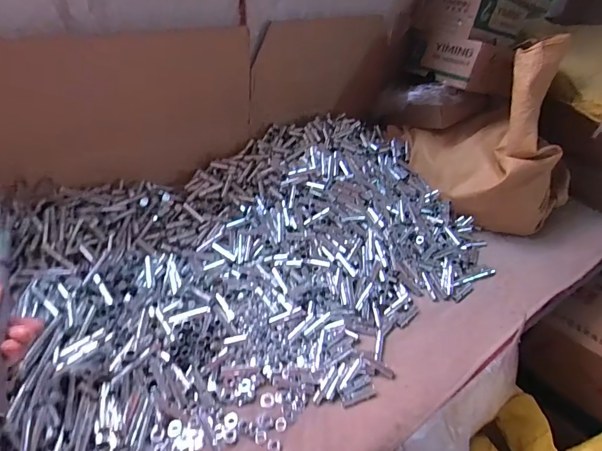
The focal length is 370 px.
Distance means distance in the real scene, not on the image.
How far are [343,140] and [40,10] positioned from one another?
44.2 cm

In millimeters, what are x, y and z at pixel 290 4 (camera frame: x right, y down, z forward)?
(-16, -343, 583)

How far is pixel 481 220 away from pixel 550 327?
0.262 m

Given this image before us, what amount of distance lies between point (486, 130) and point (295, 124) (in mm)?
348

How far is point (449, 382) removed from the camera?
1.501 ft

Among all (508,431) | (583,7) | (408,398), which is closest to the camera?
(408,398)

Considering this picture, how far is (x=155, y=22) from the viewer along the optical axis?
1.690ft

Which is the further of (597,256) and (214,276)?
(597,256)

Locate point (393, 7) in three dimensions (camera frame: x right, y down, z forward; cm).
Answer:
(17.4, -40.7, 68.7)

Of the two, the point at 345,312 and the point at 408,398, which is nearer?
the point at 408,398

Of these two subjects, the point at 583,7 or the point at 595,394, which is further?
the point at 583,7

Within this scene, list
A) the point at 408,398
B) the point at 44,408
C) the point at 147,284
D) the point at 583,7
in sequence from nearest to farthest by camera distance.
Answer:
the point at 44,408 < the point at 408,398 < the point at 147,284 < the point at 583,7

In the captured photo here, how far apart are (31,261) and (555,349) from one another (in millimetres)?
887

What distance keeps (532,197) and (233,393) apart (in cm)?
56.8

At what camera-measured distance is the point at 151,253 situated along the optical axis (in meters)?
0.536

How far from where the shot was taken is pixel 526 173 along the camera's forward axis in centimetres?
59.5

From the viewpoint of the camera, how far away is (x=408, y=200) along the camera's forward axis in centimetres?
63.7

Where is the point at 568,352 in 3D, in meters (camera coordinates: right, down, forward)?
(0.511, 0.243, 0.682)

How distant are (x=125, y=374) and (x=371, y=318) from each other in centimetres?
30.9

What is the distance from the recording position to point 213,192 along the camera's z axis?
2.049 ft

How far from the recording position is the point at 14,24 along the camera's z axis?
0.441m

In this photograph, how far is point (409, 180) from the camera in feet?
2.202

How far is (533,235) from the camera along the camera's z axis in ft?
2.183
